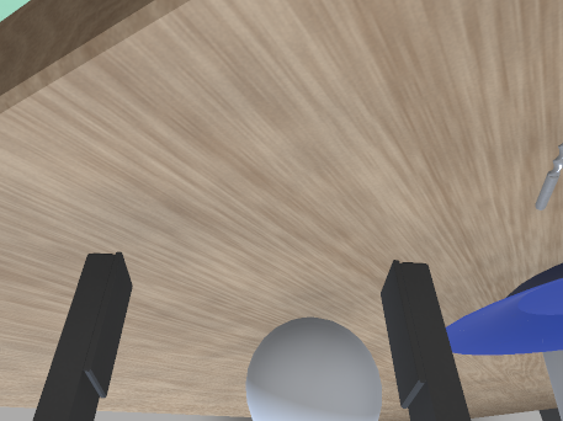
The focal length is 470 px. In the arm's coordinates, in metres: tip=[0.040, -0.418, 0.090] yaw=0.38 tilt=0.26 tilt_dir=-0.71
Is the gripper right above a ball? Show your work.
Ball: pixel (313, 374)
Spot straight below the gripper: (249, 205)
Offset right in the image ≈ 0.025 m
Offset up in the image ≈ -0.101 m
Image right, in the arm's axes = (cos(yaw), sin(yaw)) = (cos(0.38), sin(0.38)) = (0.929, 0.371)
Image up, in the arm's axes = (-sin(yaw), cos(yaw)) = (-0.371, 0.929)
Move = offset right × image right + offset up × image up = 0.025 × (0.929, 0.371) + (-0.101) × (-0.371, 0.929) = (0.061, -0.085) m
Goal = tip + move = (0.040, -0.418) + (0.061, -0.085) = (0.101, -0.503) m
Length of the move = √(0.061² + (-0.085)²) = 0.105 m
Lined up (within 0.02 m)? 0.105 ≥ 0.02, so no
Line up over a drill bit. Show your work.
Drill bit: pixel (552, 177)
Spot straight below the gripper: (249, 205)
Offset right in the image ≈ 0.086 m
Offset up in the image ≈ 0.007 m
Image right, in the arm's axes = (cos(yaw), sin(yaw)) = (cos(0.38), sin(0.38)) = (0.929, 0.371)
Image up, in the arm's axes = (-sin(yaw), cos(yaw)) = (-0.371, 0.929)
Move = offset right × image right + offset up × image up = 0.086 × (0.929, 0.371) + 0.007 × (-0.371, 0.929) = (0.077, 0.038) m
Goal = tip + move = (0.040, -0.418) + (0.077, 0.038) = (0.117, -0.380) m
Length of the move = √(0.077² + 0.038²) = 0.086 m
Lined up already (within 0.02 m)? 0.086 ≥ 0.02, so no
